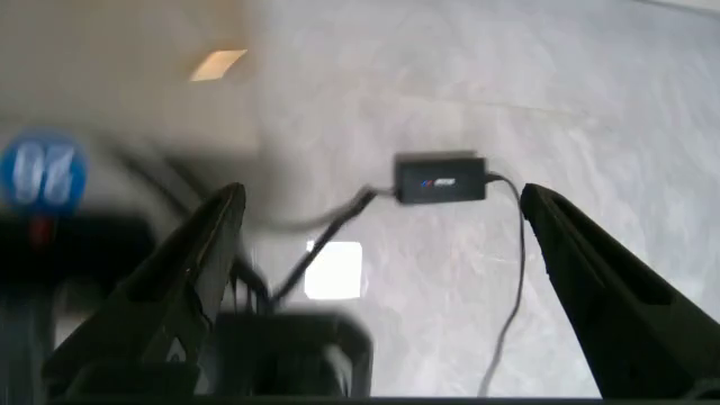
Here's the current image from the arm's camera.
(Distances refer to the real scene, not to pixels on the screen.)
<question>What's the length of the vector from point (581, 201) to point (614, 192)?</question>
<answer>Just about 13.0 cm.</answer>
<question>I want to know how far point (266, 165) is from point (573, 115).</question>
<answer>Approximately 82.7 cm.</answer>
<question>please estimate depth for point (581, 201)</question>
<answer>Looks like 100.8 cm.</answer>
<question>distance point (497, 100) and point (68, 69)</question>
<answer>Approximately 94.8 cm.</answer>
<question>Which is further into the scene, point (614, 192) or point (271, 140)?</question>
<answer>I'd go with point (614, 192).</answer>
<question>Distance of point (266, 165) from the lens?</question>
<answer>It's roughly 81.3 cm from the lens.</answer>
